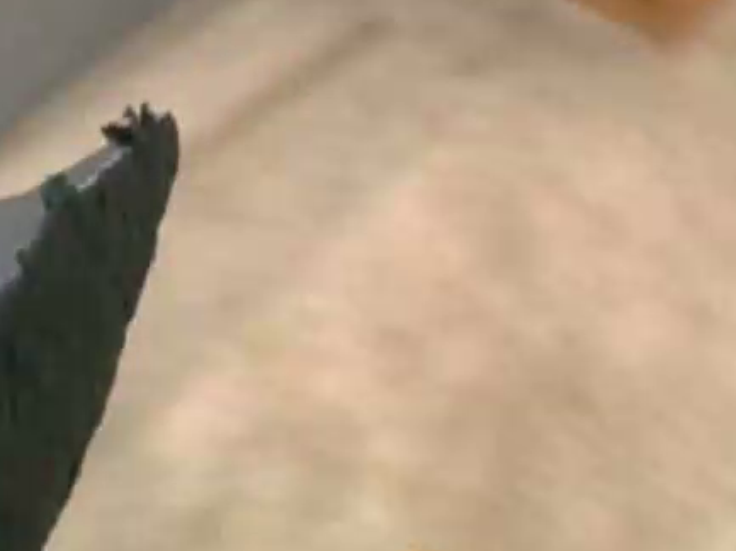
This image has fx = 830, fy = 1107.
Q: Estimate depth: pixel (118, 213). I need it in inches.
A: 4.3
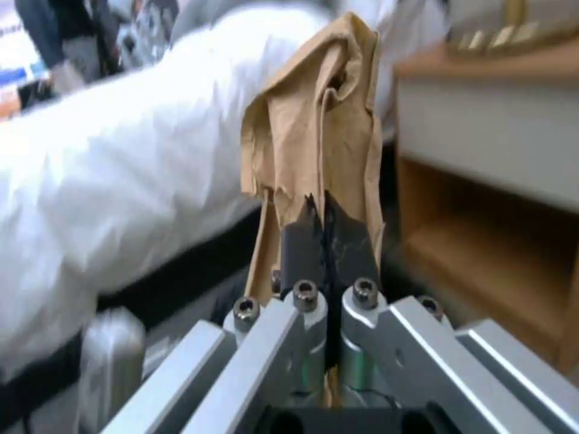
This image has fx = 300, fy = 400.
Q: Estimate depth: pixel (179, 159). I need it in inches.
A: 23.5
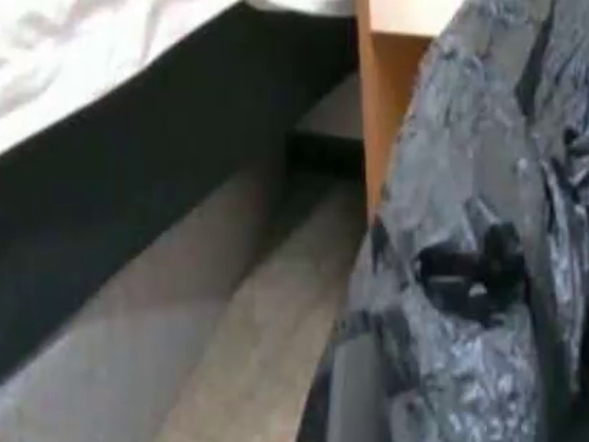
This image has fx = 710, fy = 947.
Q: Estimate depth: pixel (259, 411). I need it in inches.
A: 30.2
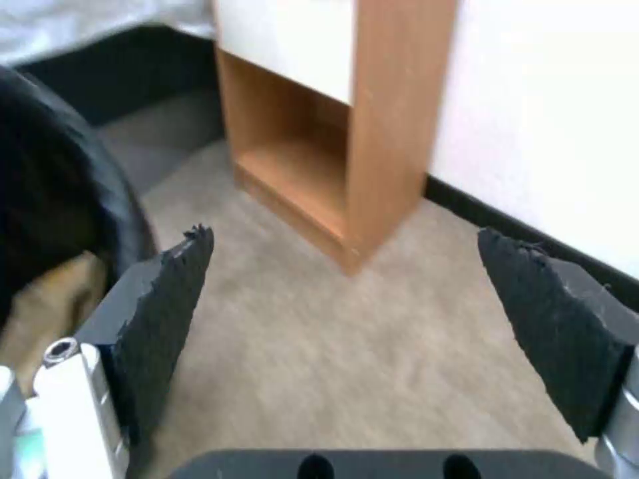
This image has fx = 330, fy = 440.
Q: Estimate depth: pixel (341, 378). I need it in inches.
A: 21.6
